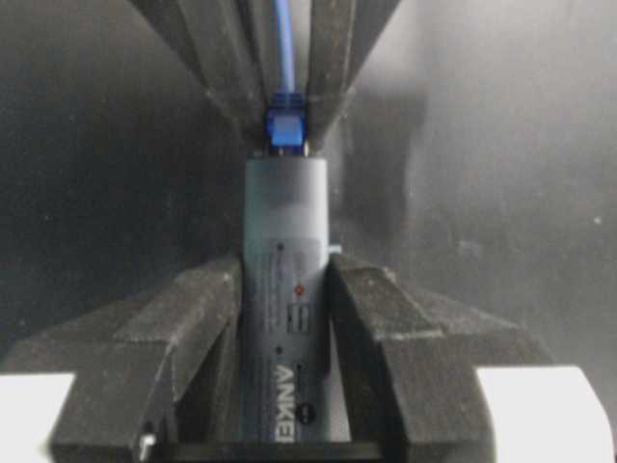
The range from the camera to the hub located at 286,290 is 14.2 centimetres.
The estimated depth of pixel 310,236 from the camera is 14.6 centimetres.
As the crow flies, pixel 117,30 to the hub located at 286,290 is 9.1 centimetres.
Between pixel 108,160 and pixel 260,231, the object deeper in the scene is pixel 108,160.
